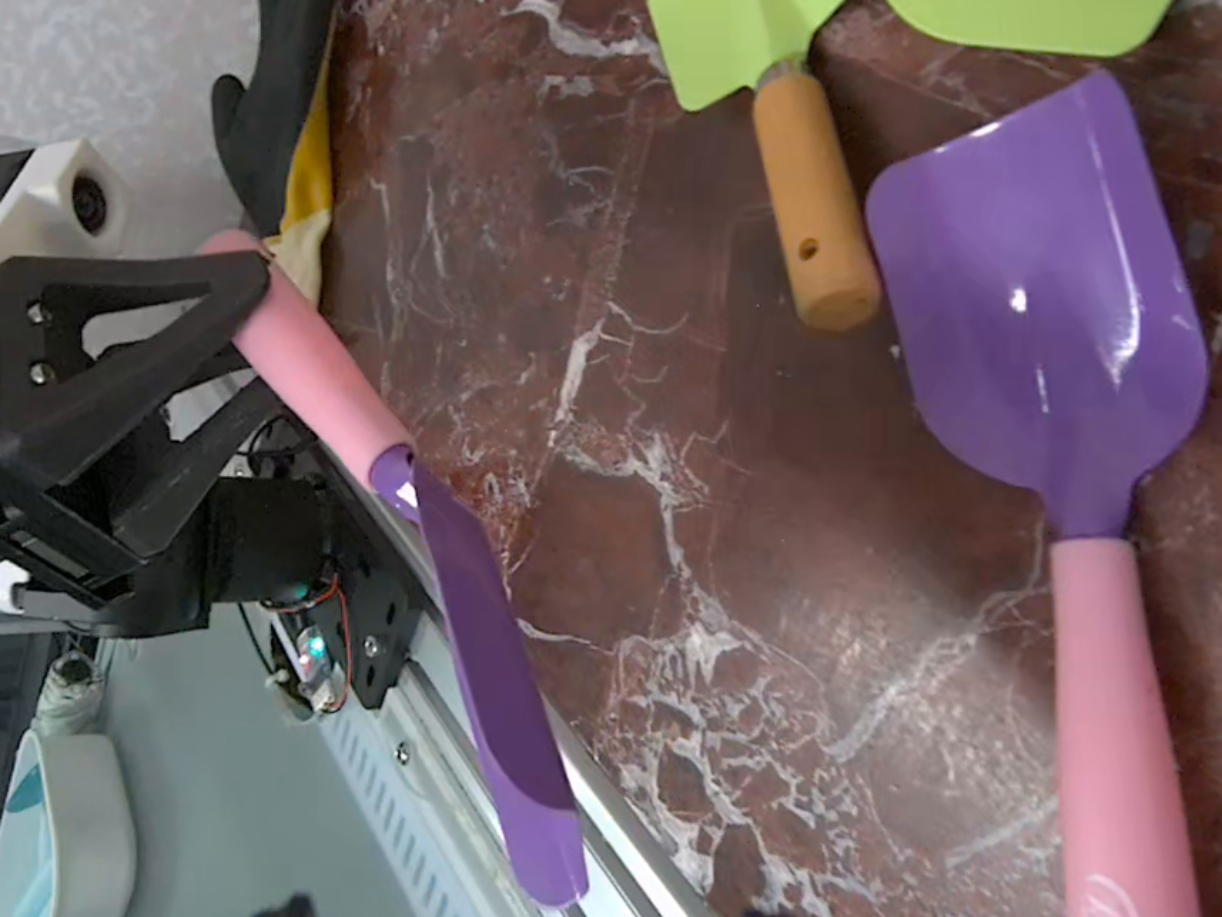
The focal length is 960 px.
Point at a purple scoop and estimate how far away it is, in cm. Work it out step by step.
Location: (1045, 310)
Edges: (981, 128), (1117, 535)
Apparent size = √((1117 - 981)² + (535 - 128)²) = 429 px
Actual size ≈ 9.9 cm
Depth = focal length × actual size / apparent size = 960 × 9.9 / 429 = 22.2 cm
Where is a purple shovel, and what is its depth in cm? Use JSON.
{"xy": [1017, 227], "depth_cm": 24.1}
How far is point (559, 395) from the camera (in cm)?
40.2
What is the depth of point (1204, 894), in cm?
21.3
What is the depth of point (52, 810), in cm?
72.8
